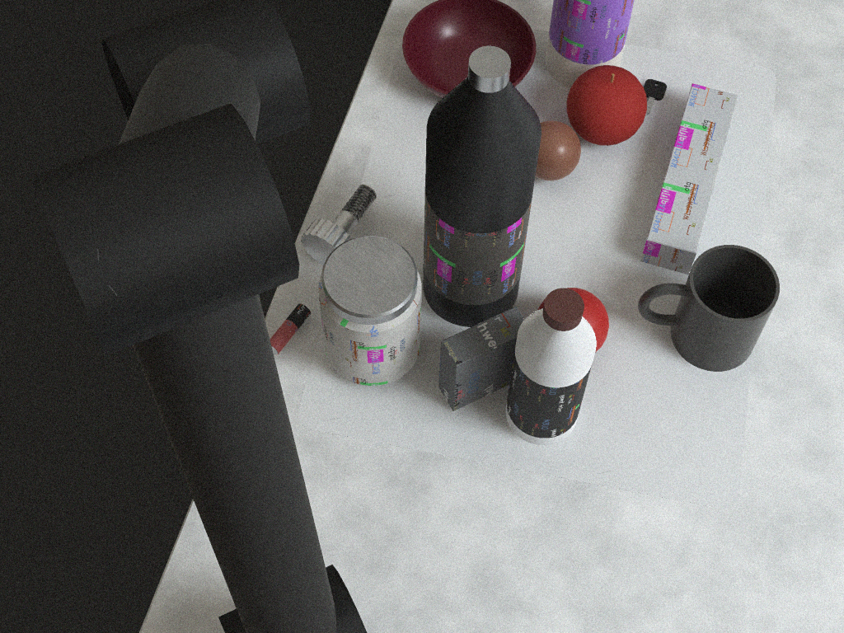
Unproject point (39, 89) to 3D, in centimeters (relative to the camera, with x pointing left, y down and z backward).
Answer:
(61.4, -36.4, -209.7)

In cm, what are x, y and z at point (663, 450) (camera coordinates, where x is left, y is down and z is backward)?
(-20.8, 11.5, -112.3)

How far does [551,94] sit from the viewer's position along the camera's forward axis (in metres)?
1.312

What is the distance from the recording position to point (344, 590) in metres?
0.916

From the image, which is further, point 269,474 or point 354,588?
point 354,588

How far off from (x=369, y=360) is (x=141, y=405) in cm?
80.8

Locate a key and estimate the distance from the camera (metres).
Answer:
(654, 92), 1.311 metres

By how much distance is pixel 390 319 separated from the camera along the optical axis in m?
1.055

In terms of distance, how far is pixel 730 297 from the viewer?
46.57 inches

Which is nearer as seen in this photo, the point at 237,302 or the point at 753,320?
the point at 237,302

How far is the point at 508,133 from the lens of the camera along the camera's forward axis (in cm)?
96.4

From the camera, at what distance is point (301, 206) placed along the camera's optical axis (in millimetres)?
1992

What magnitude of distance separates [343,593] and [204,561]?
199mm

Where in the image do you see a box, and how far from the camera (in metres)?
(690, 180), 1.216 metres

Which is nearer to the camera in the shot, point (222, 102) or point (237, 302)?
point (237, 302)

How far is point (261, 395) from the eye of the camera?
25.18 inches

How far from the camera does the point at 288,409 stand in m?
1.139

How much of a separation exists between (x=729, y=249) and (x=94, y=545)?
3.247 ft

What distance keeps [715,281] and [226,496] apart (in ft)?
2.001
